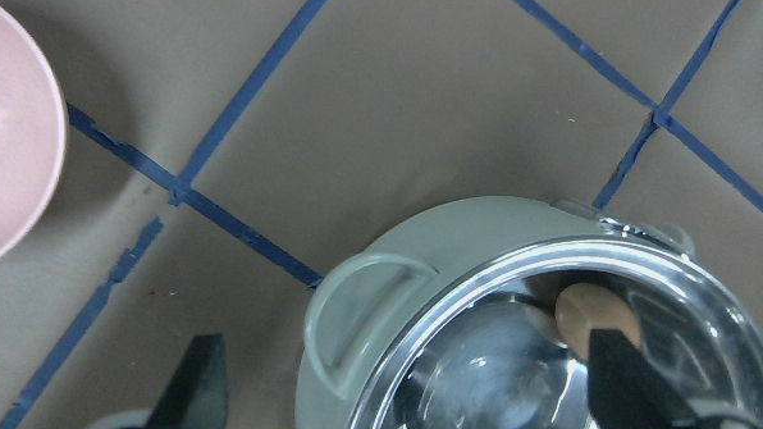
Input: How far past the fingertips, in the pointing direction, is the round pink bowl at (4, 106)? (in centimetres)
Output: 19.5 centimetres
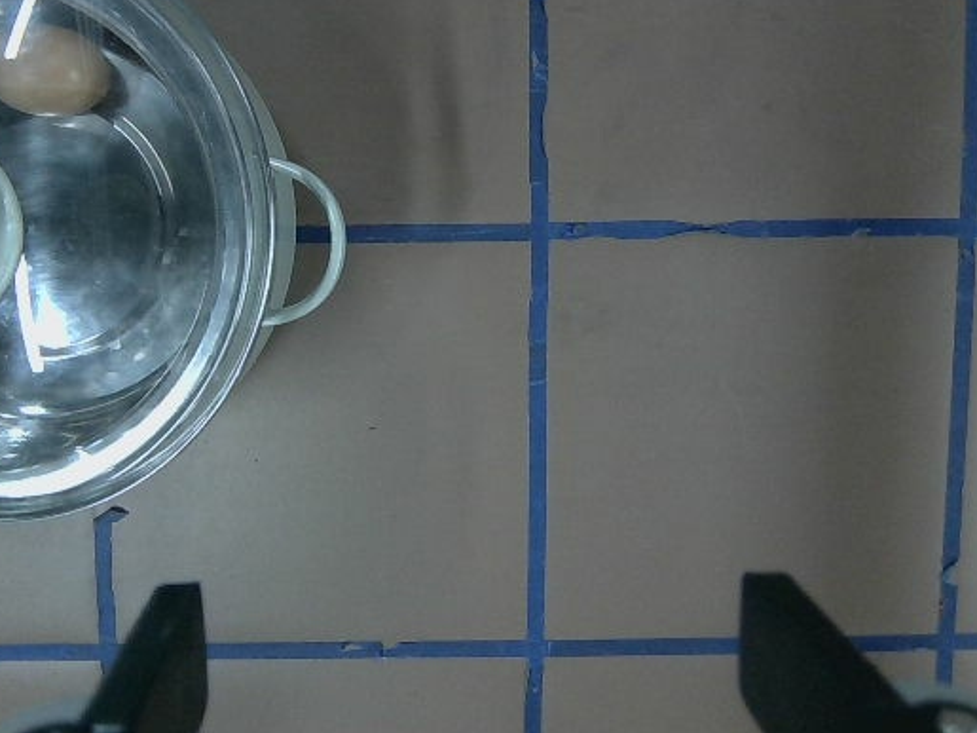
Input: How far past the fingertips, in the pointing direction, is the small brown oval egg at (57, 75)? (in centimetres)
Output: 25.5 centimetres
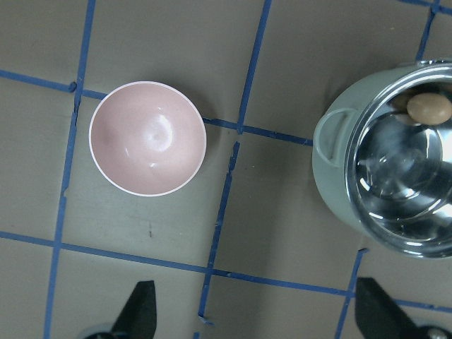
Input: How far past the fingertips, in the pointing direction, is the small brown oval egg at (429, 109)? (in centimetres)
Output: 26.7 centimetres
